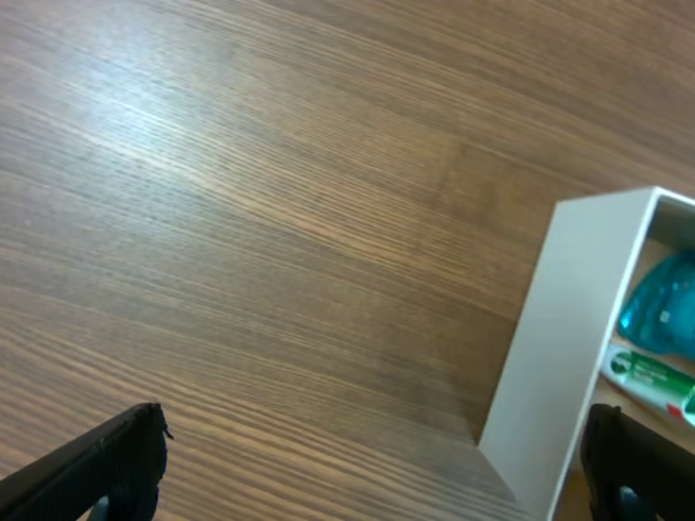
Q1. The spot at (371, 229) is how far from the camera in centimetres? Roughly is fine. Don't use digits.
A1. Thirty-two centimetres

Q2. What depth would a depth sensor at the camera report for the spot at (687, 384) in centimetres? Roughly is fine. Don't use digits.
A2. Twenty-five centimetres

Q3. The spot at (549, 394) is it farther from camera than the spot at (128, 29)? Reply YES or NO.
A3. NO

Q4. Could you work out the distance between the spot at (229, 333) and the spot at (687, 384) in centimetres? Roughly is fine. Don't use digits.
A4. Twenty-eight centimetres

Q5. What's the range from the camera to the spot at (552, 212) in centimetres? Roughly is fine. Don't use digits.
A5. Thirty-three centimetres

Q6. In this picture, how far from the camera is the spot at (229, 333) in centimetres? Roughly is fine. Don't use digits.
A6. Thirty-two centimetres

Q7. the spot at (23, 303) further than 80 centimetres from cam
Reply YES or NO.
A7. NO

